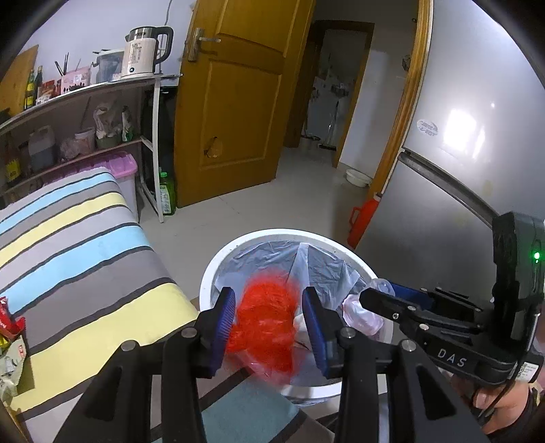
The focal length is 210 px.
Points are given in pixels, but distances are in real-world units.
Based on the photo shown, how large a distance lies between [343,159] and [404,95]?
1.622 meters

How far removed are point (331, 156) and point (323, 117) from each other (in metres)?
0.819

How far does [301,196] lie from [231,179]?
0.546 m

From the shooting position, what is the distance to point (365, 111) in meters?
1.828

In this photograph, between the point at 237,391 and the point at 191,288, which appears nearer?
the point at 237,391

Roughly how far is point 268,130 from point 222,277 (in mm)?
1276

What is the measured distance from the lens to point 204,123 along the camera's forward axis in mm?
912

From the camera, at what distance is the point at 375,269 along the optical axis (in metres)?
0.603

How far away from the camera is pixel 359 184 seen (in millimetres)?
1978

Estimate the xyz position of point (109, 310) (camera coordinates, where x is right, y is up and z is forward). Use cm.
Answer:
(-13.1, -5.9, 12.5)

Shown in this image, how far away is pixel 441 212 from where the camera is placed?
0.397 metres

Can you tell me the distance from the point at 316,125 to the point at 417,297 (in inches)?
132.74

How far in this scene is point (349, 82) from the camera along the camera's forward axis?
2557mm

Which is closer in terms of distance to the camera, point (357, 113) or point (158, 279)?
point (158, 279)

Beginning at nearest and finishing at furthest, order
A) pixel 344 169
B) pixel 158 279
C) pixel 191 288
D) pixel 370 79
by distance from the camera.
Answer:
pixel 158 279, pixel 191 288, pixel 370 79, pixel 344 169

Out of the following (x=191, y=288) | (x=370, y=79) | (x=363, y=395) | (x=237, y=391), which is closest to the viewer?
(x=363, y=395)

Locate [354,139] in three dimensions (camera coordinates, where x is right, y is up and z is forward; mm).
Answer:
(967, 1142, 2084)

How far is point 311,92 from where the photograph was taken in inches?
93.63

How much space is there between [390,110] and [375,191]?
55.93 inches

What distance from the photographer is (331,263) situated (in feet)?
1.074

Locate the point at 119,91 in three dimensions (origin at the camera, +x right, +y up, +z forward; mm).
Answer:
(-737, 719, 624)

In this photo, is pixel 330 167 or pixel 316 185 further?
pixel 330 167

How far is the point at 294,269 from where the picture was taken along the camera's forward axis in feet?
1.149
